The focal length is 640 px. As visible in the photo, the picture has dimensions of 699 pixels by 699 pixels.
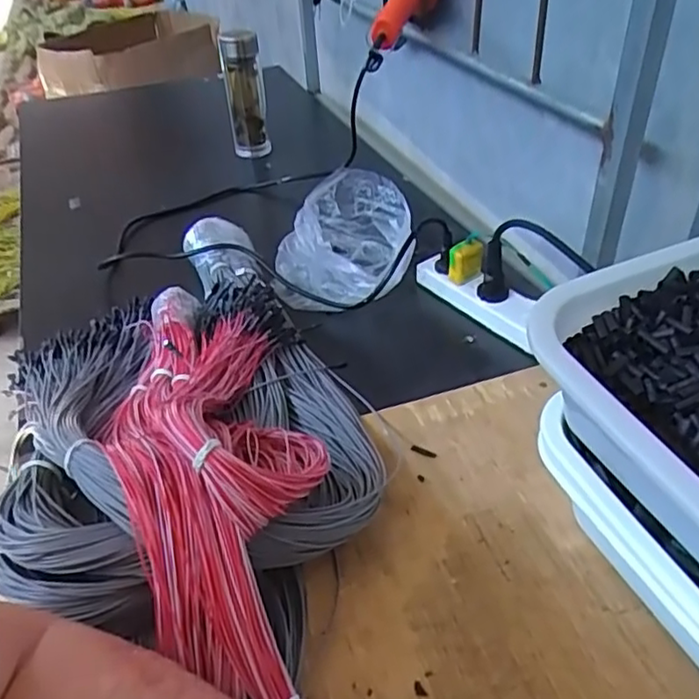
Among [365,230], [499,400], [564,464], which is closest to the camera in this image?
[564,464]

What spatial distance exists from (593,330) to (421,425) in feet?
0.614

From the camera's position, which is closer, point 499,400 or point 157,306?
point 499,400

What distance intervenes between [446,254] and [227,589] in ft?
1.638

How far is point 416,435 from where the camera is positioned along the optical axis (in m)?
0.529

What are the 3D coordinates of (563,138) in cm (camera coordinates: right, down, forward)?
(26.8, -26.5, 79.9)

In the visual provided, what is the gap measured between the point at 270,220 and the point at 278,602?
82.1 cm

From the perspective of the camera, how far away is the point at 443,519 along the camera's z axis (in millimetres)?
463

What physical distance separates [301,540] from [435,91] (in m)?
0.882

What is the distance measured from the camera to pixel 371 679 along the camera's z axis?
15.03 inches

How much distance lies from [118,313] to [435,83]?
65.8 centimetres

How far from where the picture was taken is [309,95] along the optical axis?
1520mm

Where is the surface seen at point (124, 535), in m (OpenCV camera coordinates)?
(-0.140, 0.115, 0.395)

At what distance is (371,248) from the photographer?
2.862ft

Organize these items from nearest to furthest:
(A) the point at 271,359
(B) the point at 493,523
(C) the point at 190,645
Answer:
(C) the point at 190,645 < (B) the point at 493,523 < (A) the point at 271,359

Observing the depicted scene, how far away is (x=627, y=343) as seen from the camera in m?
0.382

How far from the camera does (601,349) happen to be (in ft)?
1.250

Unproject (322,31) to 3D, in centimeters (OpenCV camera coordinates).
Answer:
(-5.8, -69.5, 139.3)

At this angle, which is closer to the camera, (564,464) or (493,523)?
(564,464)

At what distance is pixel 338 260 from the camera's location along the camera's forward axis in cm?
76.9

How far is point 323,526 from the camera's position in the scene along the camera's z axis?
0.405 metres

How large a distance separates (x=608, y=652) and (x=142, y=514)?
0.955ft

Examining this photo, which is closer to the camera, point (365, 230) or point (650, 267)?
point (650, 267)
